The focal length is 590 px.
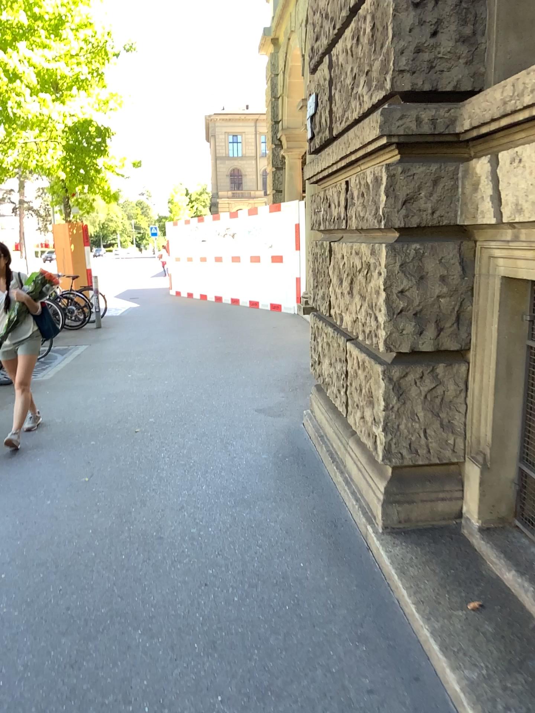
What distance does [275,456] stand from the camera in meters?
3.86

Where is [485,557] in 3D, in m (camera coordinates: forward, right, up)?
(2.31, 0.84, -0.79)

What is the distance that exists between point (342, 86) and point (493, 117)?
1112 millimetres

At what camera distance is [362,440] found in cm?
286

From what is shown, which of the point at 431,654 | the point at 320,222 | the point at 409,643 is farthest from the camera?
the point at 320,222

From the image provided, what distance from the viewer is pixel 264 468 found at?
12.1ft

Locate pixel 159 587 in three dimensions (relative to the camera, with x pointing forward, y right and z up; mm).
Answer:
(2453, -453, -964)

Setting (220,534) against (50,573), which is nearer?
(50,573)

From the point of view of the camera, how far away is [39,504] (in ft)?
10.9

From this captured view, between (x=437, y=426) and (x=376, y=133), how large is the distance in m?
1.26

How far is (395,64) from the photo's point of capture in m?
2.25

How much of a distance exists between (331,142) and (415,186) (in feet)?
3.09

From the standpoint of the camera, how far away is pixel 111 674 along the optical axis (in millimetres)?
1965

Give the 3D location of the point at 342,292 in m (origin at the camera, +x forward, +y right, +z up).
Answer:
(3.16, 0.39, 0.33)

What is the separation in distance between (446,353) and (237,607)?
1.33 meters

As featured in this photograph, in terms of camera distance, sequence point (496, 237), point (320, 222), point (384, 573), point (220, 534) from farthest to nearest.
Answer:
1. point (320, 222)
2. point (220, 534)
3. point (384, 573)
4. point (496, 237)

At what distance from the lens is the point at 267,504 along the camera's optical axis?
3160mm

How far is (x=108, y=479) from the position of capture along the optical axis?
143 inches

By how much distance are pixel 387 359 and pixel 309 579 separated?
0.97 m

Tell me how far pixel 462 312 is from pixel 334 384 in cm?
122

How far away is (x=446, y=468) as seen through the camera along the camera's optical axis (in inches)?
105
